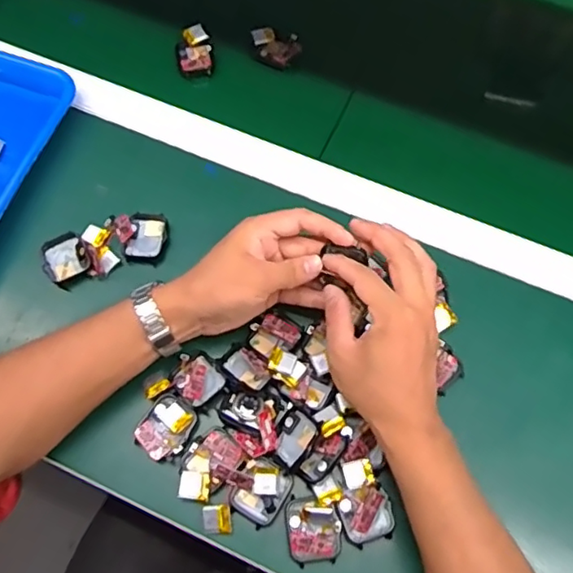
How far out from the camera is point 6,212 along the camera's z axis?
0.50 m

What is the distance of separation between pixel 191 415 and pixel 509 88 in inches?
35.68

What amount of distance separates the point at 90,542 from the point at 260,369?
33.8 cm

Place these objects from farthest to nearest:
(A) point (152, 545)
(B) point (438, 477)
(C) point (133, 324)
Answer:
(A) point (152, 545) > (C) point (133, 324) > (B) point (438, 477)

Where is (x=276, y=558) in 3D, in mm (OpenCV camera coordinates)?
(-7, 199, 420)

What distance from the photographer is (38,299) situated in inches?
19.33

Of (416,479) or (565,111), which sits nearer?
(416,479)

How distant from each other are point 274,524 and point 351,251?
0.21 m

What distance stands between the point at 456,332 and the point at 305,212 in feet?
0.56

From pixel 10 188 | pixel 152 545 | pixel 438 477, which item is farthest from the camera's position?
pixel 152 545

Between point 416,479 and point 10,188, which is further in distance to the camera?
point 10,188

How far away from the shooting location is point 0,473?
412mm

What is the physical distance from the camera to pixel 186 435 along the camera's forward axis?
441mm

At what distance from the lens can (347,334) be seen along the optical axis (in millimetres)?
406

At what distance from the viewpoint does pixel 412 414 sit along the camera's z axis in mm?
380

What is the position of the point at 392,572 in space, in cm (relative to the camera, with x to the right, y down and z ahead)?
(7.5, 20.1, 40.5)

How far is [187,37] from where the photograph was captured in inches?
23.11

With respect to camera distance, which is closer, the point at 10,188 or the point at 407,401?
the point at 407,401

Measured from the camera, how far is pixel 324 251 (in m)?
0.44

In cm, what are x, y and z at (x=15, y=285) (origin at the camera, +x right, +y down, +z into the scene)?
(-23.8, -0.1, 50.7)

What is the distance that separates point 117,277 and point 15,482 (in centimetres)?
76.8

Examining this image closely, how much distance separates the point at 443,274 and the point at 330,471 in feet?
0.65

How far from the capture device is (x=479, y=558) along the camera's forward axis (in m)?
0.36
